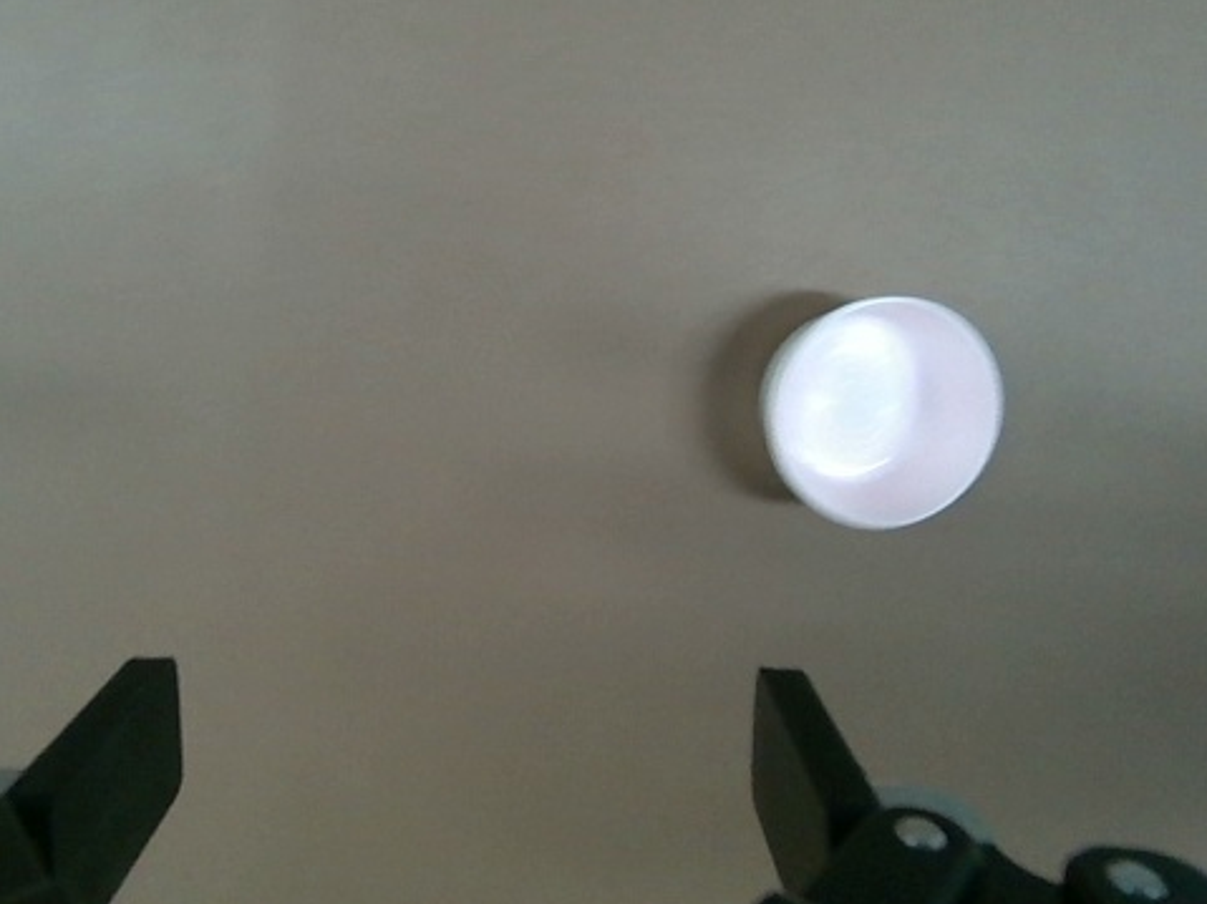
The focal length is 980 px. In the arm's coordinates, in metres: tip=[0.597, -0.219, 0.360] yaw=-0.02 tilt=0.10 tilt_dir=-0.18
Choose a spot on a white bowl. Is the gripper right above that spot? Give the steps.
White bowl: pixel (883, 394)
Where the gripper would land: (442, 401)
Offset right in the image ≈ 0.236 m
Offset up in the image ≈ -0.002 m
Image right, in the arm's axes = (cos(yaw), sin(yaw)) = (cos(-0.02), sin(-0.02)) = (1.000, -0.020)
Image up, in the arm's axes = (-sin(yaw), cos(yaw)) = (0.020, 1.000)
Move = offset right × image right + offset up × image up = 0.236 × (1.000, -0.020) + (-0.002) × (0.020, 1.000) = (0.236, -0.007) m
Goal = tip + move = (0.597, -0.219) + (0.236, -0.007) = (0.833, -0.226) m
Distance to move = √(0.236² + (-0.007)²) = 0.236 m
Lined up (within 0.02 m)? 0.236 ≥ 0.02, so no
